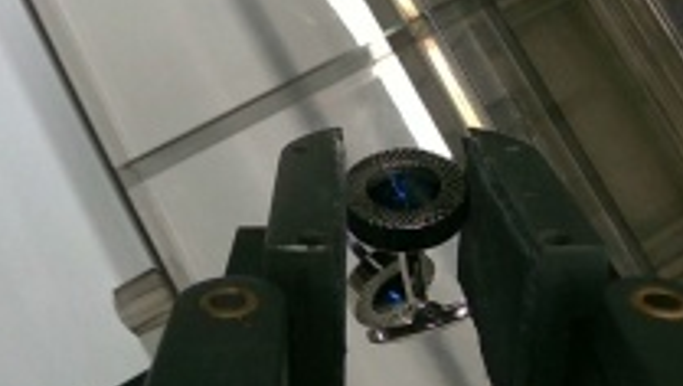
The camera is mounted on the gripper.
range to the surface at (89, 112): 21.0 centimetres.
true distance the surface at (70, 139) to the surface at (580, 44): 16.4 centimetres.
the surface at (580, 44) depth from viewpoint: 23.2 centimetres.
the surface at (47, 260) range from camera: 20.3 centimetres.
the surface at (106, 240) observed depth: 20.6 centimetres.
